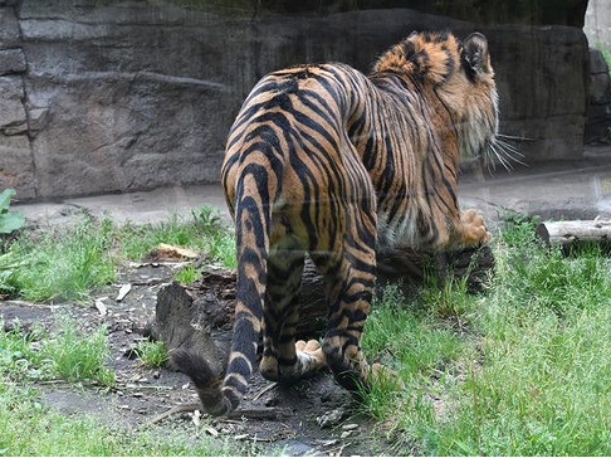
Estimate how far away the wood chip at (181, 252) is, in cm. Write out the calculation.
Opposite edges: (155, 249), (200, 255)
Actual size ≈ 31.9 cm
Apparent size = sqrt((200 - 155)^2 + (255 - 249)^2) = 45 px
Focal length ≈ 1970 px
Distance = focal length * actual size / apparent size = 1970 * 31.9 / 45 = 1396.5 cm
